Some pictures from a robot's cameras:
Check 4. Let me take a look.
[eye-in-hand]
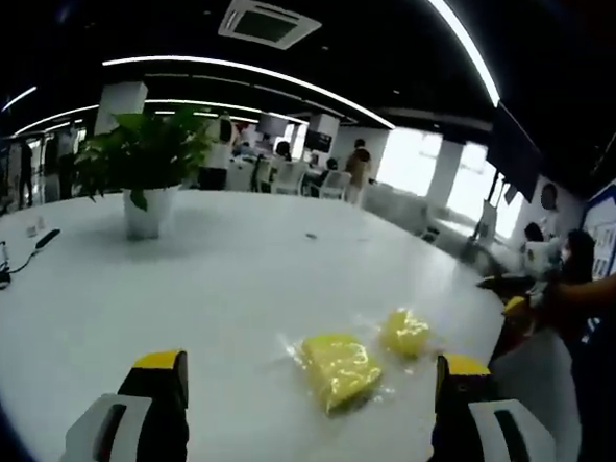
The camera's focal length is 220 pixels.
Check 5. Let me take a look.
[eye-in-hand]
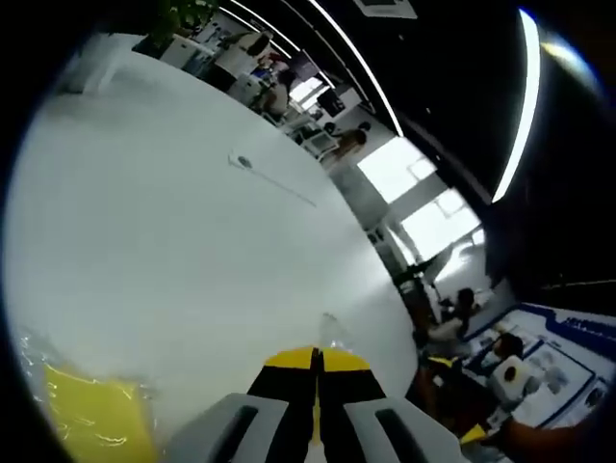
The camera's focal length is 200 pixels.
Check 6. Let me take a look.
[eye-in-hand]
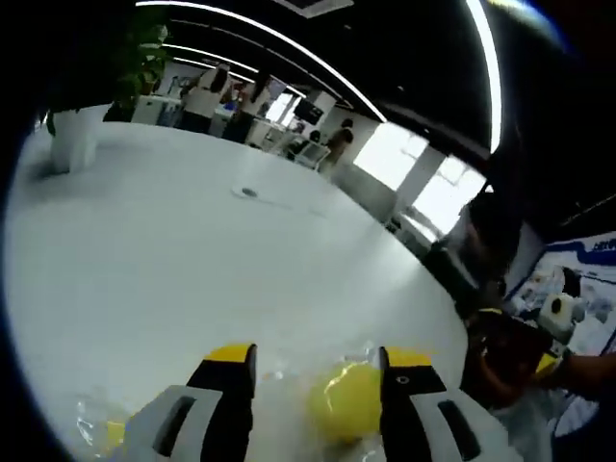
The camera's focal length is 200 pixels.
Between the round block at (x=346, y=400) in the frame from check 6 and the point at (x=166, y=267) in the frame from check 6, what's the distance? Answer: around 21.8 centimeters
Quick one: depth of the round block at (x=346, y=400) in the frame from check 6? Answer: around 12.9 centimeters
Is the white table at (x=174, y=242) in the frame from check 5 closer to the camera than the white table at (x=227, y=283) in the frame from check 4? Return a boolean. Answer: true
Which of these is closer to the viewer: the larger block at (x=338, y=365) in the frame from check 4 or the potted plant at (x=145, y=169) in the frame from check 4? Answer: the larger block
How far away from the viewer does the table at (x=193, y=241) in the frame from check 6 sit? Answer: around 23.1 centimeters
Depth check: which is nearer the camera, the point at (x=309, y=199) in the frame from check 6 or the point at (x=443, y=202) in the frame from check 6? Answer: the point at (x=309, y=199) in the frame from check 6
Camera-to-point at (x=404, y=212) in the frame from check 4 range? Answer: around 133.5 centimeters
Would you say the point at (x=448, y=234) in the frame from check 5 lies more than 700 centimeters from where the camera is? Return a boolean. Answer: false
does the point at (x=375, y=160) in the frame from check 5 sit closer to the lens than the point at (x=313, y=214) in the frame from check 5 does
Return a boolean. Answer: false
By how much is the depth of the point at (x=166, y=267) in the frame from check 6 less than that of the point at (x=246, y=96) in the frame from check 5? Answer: 190.1 centimeters
